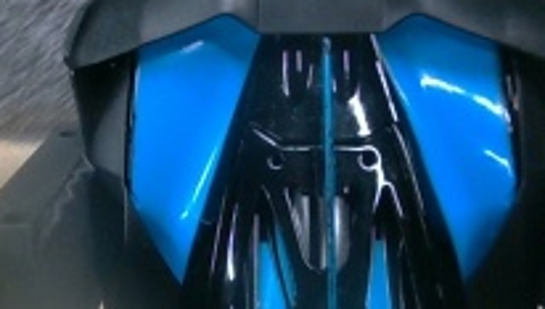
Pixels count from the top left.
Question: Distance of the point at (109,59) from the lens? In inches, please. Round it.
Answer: 3

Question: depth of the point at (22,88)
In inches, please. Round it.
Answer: 6

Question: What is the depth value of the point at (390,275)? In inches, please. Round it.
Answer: 3

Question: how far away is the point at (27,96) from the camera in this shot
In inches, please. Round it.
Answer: 6

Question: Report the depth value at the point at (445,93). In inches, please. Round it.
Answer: 3

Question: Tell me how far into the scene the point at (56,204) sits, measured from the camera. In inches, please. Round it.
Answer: 3

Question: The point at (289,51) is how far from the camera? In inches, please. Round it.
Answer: 3

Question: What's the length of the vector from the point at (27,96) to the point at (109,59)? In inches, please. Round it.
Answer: 4

